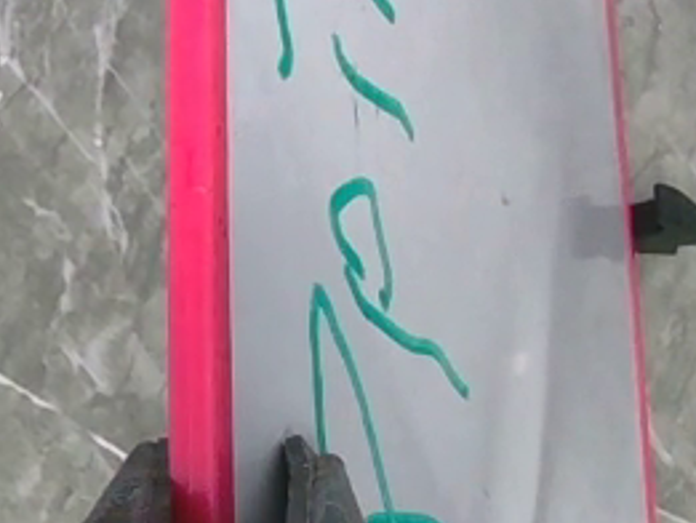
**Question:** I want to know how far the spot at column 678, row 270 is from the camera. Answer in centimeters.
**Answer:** 42cm

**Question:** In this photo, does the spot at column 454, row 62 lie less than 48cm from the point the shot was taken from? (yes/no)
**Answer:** yes

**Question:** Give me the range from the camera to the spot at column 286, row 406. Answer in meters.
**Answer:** 0.14m

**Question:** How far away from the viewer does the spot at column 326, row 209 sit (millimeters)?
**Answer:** 163mm

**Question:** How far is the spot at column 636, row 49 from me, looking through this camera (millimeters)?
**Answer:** 435mm

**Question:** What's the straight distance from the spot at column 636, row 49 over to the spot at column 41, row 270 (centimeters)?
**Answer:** 23cm

